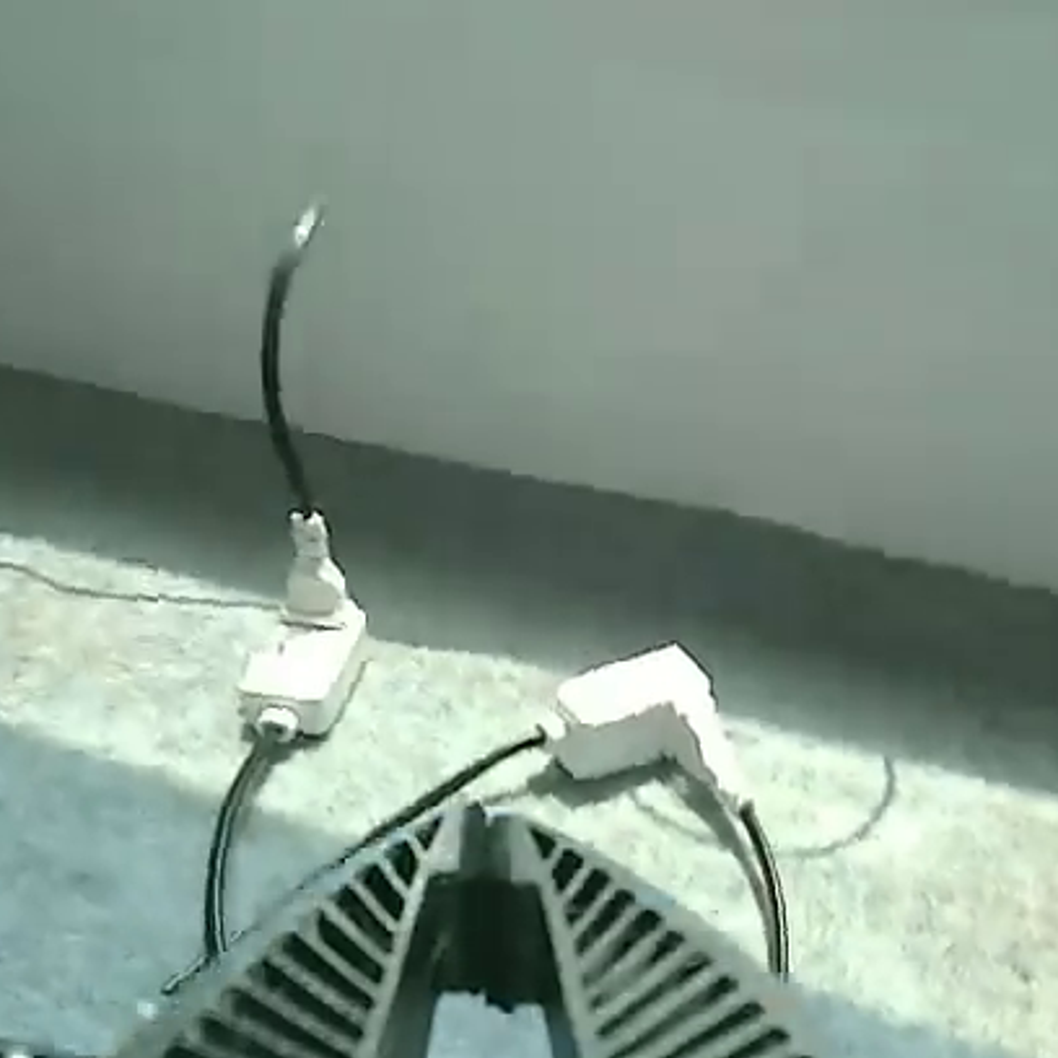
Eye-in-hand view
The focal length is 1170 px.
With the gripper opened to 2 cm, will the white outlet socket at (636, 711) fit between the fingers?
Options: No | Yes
No
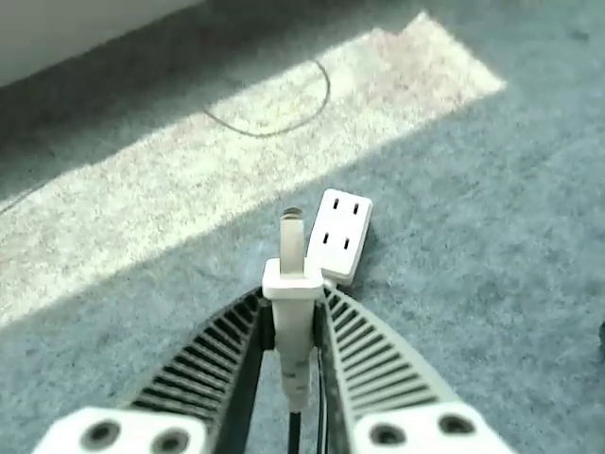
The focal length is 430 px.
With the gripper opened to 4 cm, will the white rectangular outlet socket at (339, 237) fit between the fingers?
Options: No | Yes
Yes
